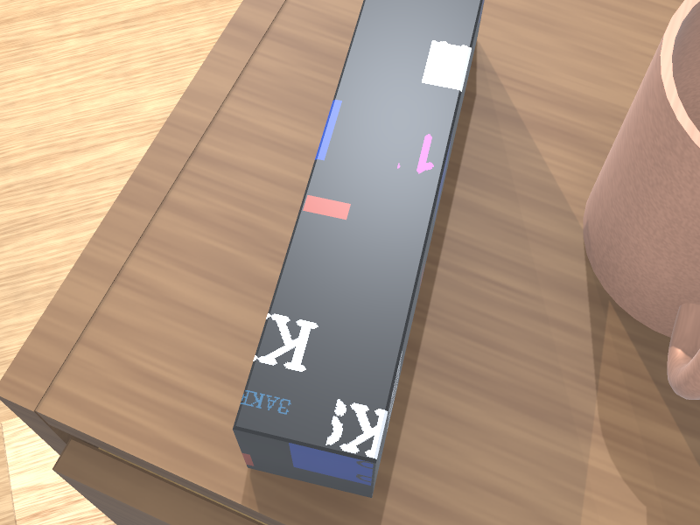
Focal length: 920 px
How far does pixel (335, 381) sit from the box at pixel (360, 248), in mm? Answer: approx. 41 millimetres
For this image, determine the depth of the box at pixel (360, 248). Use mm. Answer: approx. 267 millimetres
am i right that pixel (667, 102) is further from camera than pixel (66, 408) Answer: no
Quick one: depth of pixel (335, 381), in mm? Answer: approx. 249 millimetres
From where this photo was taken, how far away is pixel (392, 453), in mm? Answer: approx. 285 millimetres
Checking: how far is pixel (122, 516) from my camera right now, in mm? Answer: approx. 340 millimetres
